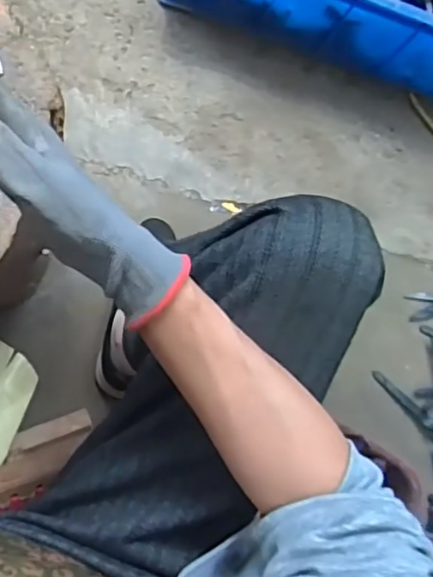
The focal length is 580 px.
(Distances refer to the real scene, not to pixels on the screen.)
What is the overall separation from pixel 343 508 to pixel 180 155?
617 millimetres

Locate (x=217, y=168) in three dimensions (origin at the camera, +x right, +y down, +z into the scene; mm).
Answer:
(-4, -173, 856)

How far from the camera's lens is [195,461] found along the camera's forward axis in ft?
1.355

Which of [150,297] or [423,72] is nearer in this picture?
[150,297]

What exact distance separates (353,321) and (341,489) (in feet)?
0.338

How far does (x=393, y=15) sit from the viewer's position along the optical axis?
2.626ft

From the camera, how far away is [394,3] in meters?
0.788

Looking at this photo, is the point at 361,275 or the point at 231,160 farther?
the point at 231,160

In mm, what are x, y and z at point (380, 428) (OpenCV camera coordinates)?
(217, 192, 828)

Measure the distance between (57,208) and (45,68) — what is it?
27.2cm

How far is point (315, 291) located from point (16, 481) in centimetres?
34.3

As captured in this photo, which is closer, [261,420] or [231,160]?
[261,420]

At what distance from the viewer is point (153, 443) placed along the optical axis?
16.57 inches

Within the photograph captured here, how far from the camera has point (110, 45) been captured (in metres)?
0.844

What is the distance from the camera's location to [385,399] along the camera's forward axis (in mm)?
857

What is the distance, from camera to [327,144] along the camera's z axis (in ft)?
2.942

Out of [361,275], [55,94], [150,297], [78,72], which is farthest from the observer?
[78,72]

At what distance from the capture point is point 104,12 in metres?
0.850

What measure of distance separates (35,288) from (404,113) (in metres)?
0.622

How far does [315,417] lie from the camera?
35.3 cm

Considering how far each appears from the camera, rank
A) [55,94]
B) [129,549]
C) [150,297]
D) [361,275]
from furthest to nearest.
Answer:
[55,94] → [129,549] → [361,275] → [150,297]

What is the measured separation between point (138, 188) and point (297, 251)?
486 mm

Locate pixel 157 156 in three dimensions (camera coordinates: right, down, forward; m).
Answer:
(-0.089, -0.188, 0.833)
